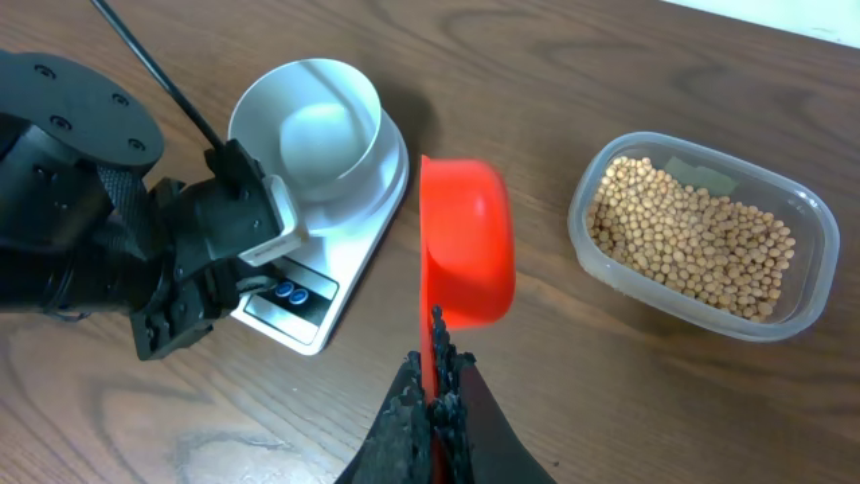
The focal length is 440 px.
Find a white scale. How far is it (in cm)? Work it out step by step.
Pixel: (293, 313)
Edge pixels: (272, 337), (404, 143)
Size in pixels = √((404 − 272)² + (337 − 143)²) = 235 px
Physical size ≈ 19.6 cm
Distance from the camera = focal length × physical size ÷ size in pixels = 440 × 19.6 ÷ 235 = 36.7 cm
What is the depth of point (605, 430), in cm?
31.8
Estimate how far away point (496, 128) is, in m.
0.413
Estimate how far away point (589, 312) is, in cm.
34.8
